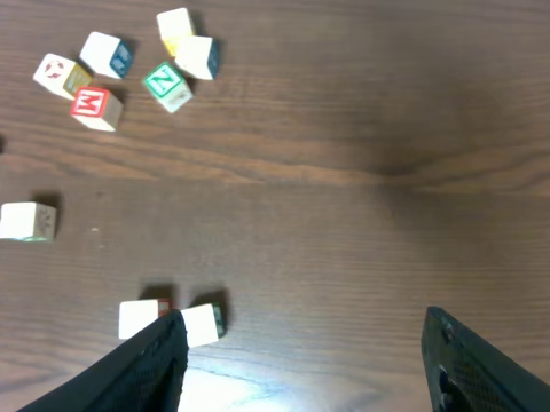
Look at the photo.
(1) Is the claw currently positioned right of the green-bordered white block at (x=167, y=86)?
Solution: Yes.
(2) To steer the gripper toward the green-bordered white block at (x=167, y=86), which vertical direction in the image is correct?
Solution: up
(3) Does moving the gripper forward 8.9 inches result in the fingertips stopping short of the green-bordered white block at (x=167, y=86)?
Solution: Yes.
